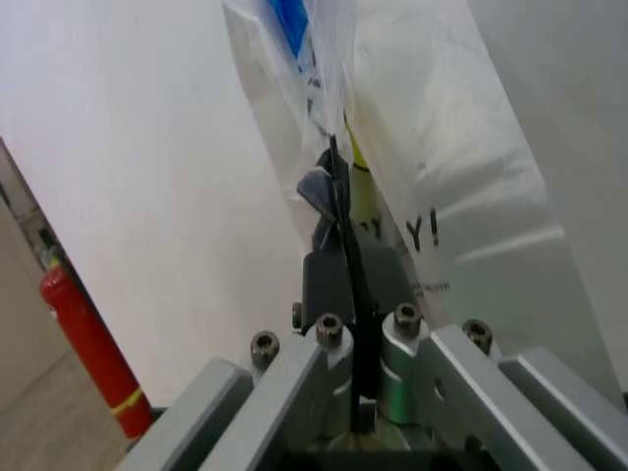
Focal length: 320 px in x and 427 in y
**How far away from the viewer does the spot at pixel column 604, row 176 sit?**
31.8 cm

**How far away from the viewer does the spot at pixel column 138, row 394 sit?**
90.5 cm

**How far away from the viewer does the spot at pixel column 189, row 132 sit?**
49.1 cm

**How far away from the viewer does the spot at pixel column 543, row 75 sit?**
31.5 cm

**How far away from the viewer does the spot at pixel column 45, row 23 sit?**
54.7 cm

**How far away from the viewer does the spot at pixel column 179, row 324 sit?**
66.5 cm

